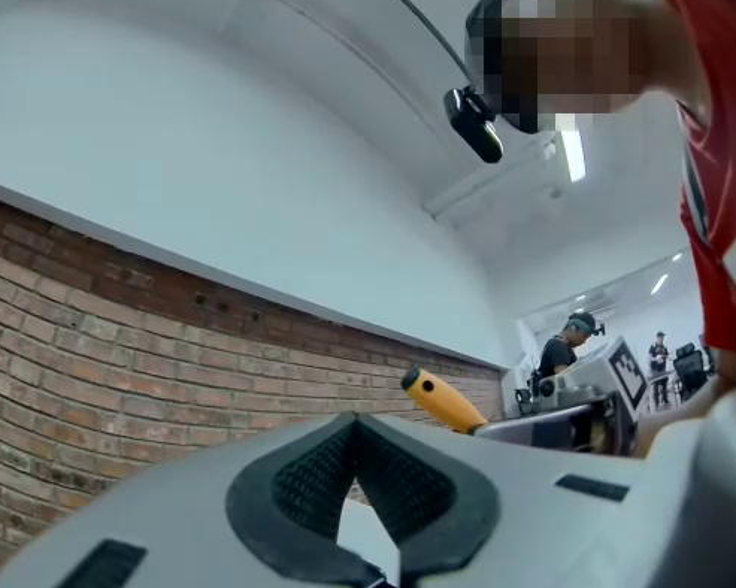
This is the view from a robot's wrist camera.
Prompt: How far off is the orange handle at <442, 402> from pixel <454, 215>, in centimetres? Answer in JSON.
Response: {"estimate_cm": 296.9}

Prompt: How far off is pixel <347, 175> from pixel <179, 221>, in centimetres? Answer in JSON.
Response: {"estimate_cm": 104.9}

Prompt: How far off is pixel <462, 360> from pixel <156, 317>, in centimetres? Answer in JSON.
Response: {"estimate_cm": 210.2}

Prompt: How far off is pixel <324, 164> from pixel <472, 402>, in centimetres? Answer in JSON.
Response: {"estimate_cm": 217.1}

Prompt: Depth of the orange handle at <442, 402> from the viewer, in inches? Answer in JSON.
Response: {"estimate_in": 6.1}

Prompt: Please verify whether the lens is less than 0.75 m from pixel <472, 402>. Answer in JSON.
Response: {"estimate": false}

